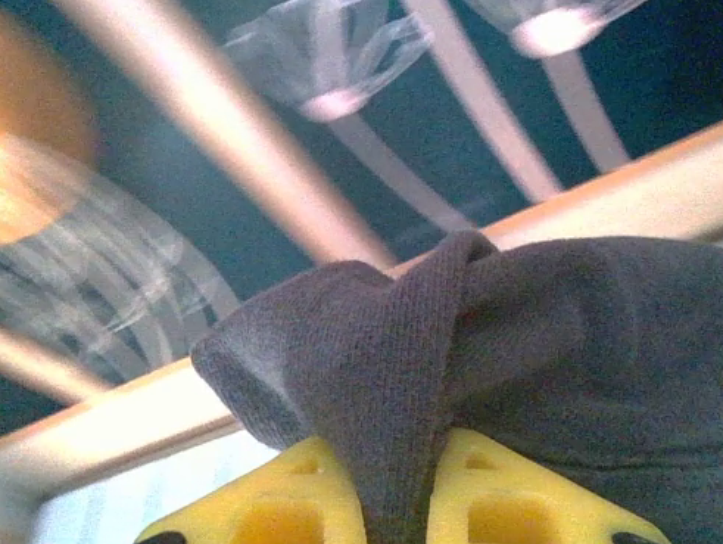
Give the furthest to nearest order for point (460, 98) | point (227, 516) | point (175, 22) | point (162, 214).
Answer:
point (162, 214) > point (460, 98) > point (175, 22) > point (227, 516)

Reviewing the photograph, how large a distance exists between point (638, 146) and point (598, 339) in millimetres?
359

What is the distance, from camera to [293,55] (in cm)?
35.9

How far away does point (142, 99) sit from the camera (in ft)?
1.235

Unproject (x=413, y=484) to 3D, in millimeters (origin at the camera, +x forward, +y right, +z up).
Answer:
(74, 7, -27)

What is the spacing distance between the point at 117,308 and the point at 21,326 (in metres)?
0.094

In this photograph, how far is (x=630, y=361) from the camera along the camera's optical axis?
4.80 inches

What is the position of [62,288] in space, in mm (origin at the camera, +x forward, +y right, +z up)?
(506, -256, -14)

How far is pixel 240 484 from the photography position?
76mm

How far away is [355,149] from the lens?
0.414m

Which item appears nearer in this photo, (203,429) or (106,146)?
(106,146)

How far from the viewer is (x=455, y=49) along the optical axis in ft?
1.181

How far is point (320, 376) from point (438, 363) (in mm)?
17

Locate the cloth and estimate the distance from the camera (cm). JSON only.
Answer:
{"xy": [530, 341], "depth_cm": 11.0}

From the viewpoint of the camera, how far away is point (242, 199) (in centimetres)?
44.3

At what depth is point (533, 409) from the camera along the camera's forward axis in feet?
0.377

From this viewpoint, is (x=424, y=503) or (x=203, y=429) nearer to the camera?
(x=424, y=503)

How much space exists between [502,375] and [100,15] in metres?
0.332
